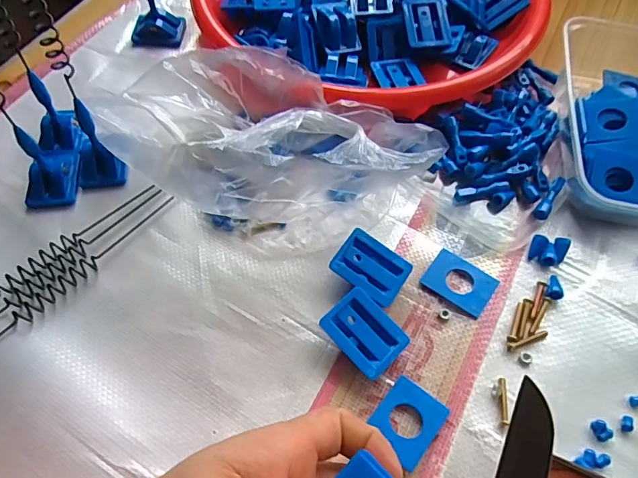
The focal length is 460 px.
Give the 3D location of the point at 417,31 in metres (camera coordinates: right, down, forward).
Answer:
(0.080, -0.169, 0.381)

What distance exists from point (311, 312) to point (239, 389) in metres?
0.06

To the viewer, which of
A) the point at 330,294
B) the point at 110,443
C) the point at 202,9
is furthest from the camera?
the point at 202,9

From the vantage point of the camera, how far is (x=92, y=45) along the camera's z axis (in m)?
0.41

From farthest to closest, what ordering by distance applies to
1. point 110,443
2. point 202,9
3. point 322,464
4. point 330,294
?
point 202,9 → point 330,294 → point 110,443 → point 322,464

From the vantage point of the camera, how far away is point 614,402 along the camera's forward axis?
10.79 inches

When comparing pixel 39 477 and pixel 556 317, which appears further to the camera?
pixel 556 317

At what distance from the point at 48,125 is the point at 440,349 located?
323 millimetres

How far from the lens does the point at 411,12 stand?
0.39m

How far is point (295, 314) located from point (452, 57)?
0.860 feet

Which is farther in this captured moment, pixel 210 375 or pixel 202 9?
pixel 202 9

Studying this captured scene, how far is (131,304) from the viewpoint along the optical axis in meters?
0.28

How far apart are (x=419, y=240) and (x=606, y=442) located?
0.495 feet

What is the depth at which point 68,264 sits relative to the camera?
0.953 feet

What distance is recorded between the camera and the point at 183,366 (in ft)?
0.87

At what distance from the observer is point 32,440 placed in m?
0.24

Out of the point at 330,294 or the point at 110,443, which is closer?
the point at 110,443

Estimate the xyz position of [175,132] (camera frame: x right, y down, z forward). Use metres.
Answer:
(-0.096, -0.071, 0.299)

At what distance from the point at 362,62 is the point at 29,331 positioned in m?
0.32

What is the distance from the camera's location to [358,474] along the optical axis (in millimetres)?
196

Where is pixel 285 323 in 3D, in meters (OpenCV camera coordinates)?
(-0.021, 0.052, 0.282)

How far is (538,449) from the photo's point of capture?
6.29 inches

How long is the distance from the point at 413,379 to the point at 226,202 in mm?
152
